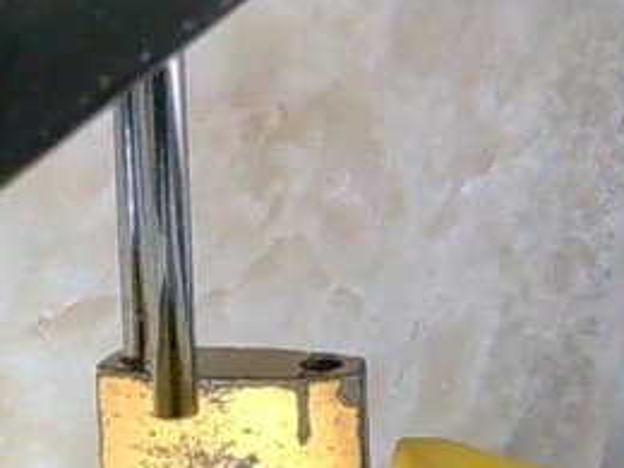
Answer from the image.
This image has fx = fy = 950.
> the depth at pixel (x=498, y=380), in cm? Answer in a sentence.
Relative to the camera, pixel (x=498, y=380) sits at a depth of 40 cm.
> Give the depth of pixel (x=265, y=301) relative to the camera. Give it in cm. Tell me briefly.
Pixel (x=265, y=301) appears at a camera distance of 23 cm.
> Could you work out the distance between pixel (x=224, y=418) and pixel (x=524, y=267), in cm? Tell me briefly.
The Euclidean distance from pixel (x=224, y=418) to pixel (x=524, y=267) measures 31 cm.
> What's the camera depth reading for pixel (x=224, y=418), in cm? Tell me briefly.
Judging by eye, pixel (x=224, y=418) is 10 cm from the camera.
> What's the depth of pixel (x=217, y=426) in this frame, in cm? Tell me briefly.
The range from the camera to pixel (x=217, y=426) is 10 cm.
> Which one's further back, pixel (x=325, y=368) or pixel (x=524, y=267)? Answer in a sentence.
Of pixel (x=325, y=368) and pixel (x=524, y=267), the one sitting further away is pixel (x=524, y=267).
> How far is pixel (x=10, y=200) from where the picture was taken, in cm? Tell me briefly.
Pixel (x=10, y=200) has a depth from the camera of 15 cm.
